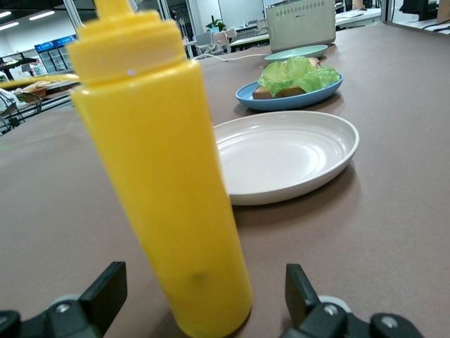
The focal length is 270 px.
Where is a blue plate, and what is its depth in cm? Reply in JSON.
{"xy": [302, 100], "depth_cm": 43.0}
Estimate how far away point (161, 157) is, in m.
0.090
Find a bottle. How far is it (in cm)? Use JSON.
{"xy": [139, 100], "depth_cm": 8.1}
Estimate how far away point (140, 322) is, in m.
0.160
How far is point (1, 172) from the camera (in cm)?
48.0
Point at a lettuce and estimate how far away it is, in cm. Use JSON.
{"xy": [296, 72], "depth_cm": 49.9}
